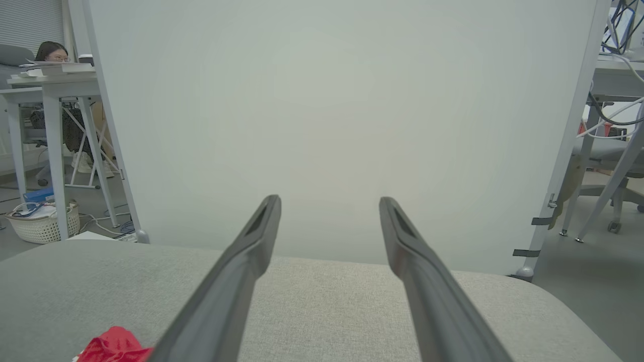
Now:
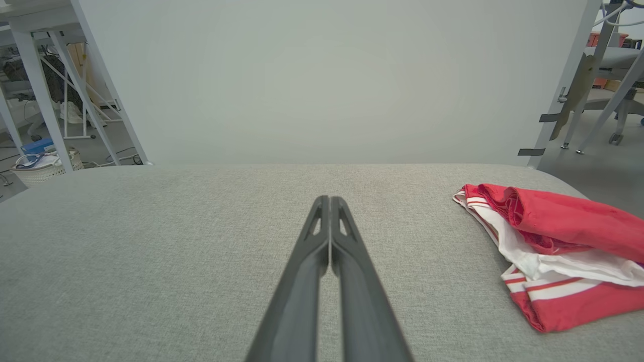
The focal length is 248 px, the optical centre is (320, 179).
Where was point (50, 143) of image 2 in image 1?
[52, 193]
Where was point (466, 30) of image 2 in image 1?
[453, 139]
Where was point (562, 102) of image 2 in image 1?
[553, 207]
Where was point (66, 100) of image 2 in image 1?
[81, 151]
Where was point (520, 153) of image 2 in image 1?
[515, 253]
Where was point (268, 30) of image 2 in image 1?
[271, 125]
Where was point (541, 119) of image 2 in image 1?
[533, 222]
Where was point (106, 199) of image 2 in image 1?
[81, 289]
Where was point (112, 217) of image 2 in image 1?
[80, 316]
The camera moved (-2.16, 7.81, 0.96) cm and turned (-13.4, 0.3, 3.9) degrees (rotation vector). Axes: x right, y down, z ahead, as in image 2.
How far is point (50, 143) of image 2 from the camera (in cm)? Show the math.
Same point in image 1: (52, 193)
Lens distortion: too large to triangulate
Depth ≈ 138.8 cm
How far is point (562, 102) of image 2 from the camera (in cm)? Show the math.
Same point in image 1: (553, 207)
Lens distortion: too large to triangulate
Depth ≈ 57.0 cm
